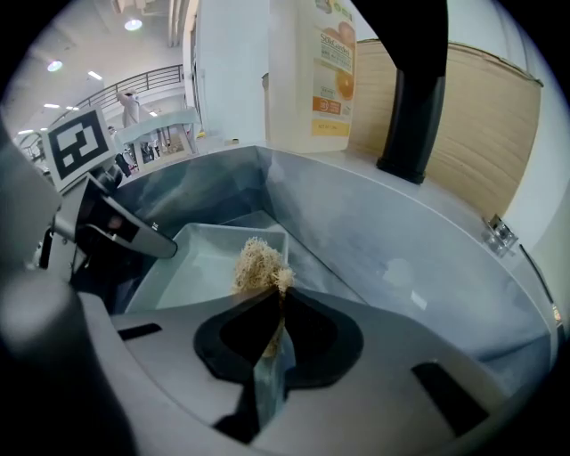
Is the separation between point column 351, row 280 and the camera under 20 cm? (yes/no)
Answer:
Yes.
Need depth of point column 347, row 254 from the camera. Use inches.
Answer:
5.2 in.
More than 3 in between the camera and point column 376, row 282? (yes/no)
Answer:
Yes.
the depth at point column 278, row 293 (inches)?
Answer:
4.1 in.
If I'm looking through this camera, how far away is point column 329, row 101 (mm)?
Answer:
107 mm.
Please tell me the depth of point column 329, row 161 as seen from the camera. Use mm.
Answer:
116 mm.
